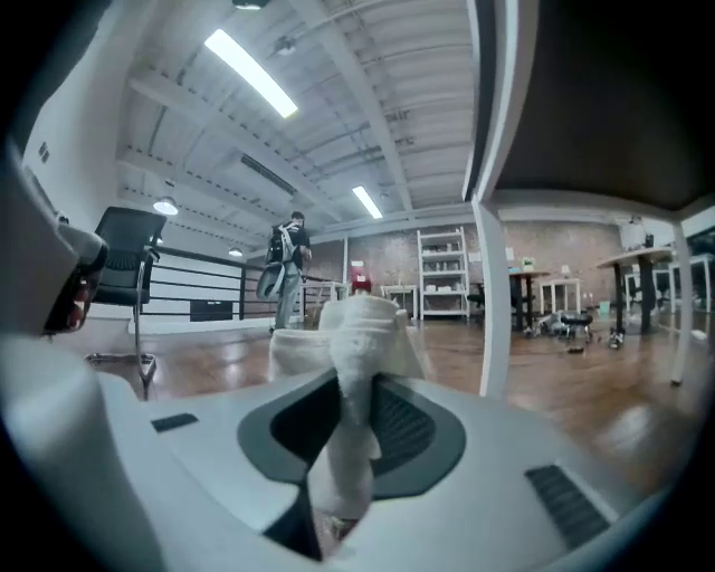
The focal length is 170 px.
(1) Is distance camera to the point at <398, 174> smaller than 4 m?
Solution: Yes.
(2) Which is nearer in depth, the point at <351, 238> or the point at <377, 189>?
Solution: The point at <377, 189>.
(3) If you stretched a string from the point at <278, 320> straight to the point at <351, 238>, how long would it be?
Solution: 3.89 m.
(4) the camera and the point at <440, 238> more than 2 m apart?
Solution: Yes.
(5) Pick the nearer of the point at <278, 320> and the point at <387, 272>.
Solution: The point at <278, 320>.
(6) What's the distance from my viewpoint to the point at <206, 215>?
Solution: 4.19 m.
